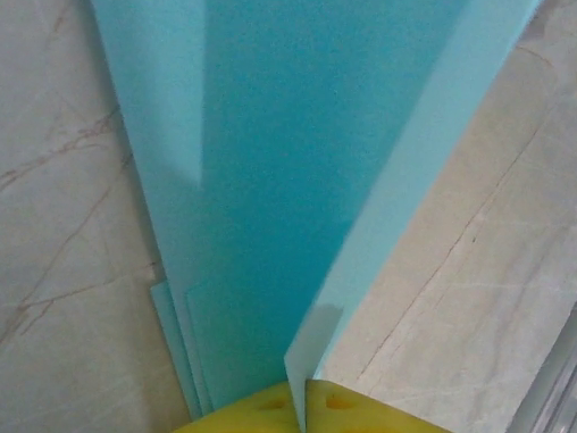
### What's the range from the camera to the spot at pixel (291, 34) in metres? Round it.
0.08

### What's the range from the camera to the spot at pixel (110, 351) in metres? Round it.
0.07

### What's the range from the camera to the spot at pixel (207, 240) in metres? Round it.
0.07

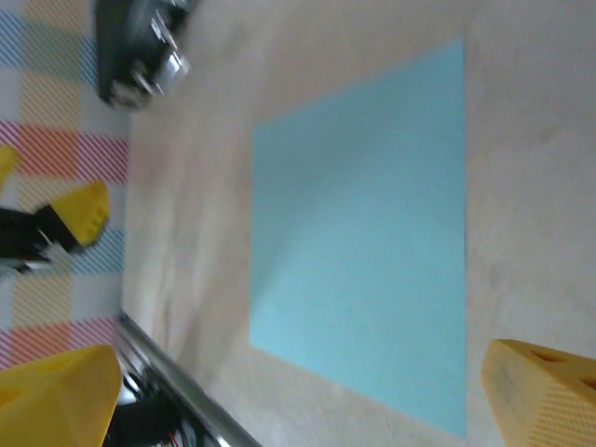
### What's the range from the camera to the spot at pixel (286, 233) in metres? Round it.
0.28

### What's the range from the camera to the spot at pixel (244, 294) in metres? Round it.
0.33

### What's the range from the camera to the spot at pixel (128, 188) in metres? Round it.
0.63

